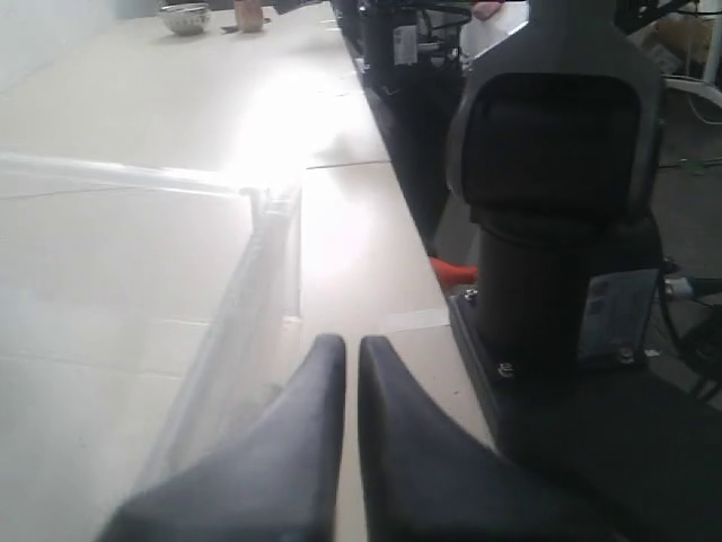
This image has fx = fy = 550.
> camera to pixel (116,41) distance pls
Around 1230 millimeters.
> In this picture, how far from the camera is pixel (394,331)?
I'd say 388 millimeters.
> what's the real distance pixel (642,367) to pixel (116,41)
It comes to 1256 millimeters.
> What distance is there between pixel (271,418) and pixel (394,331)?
~311 millimeters
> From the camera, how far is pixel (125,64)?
1056 millimeters from the camera.
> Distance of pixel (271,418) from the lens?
Somewhere near 81 millimeters.
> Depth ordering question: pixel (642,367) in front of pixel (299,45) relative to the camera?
Yes.
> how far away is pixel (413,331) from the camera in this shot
Approximately 387 millimeters.
